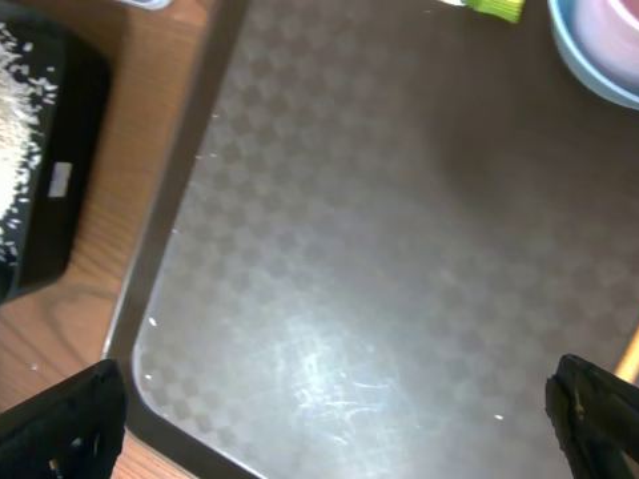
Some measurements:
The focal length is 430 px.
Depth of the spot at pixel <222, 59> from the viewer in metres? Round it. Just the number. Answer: 0.26
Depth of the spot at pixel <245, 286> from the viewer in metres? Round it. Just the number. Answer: 0.26
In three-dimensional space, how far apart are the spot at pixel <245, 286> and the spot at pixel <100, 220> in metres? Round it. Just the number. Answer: 0.12
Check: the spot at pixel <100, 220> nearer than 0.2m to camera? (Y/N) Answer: N
